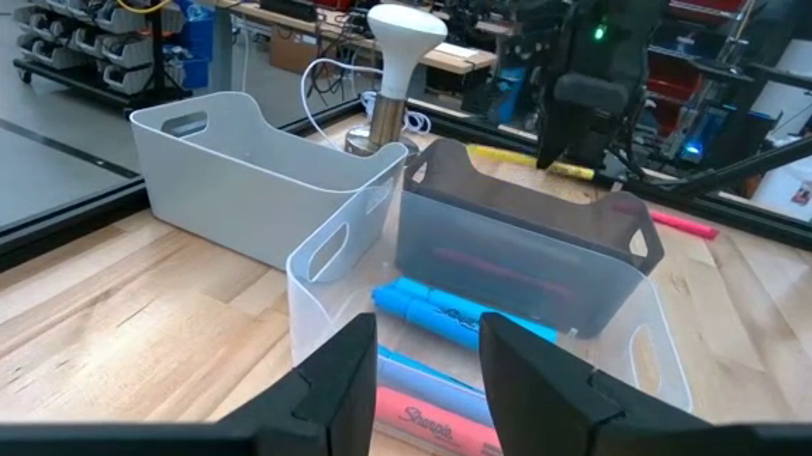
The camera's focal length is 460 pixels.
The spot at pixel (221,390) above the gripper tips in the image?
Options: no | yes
no
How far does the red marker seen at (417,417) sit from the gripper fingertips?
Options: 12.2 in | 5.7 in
5.7 in
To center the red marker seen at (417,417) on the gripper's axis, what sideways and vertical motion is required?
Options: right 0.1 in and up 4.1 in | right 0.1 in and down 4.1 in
right 0.1 in and down 4.1 in
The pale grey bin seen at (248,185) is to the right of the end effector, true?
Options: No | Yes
No
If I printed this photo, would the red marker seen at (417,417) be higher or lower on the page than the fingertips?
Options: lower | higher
lower
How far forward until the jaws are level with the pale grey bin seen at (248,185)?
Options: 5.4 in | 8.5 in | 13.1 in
8.5 in
